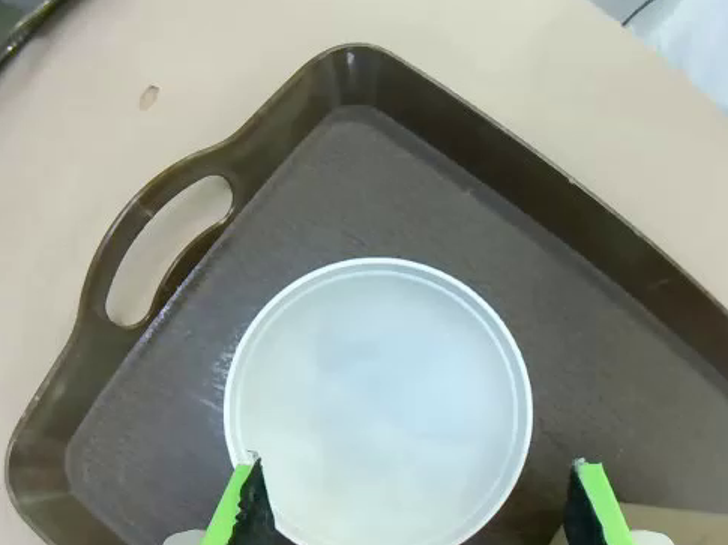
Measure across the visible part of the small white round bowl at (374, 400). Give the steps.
Physical size ≈ 11.3 cm
Edges: (290, 286), (471, 536)
Apparent size = sqrt((471 - 290)^2 + (536 - 286)^2) = 309 px
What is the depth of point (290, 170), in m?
0.26
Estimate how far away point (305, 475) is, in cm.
20.6
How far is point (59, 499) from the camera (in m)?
0.21
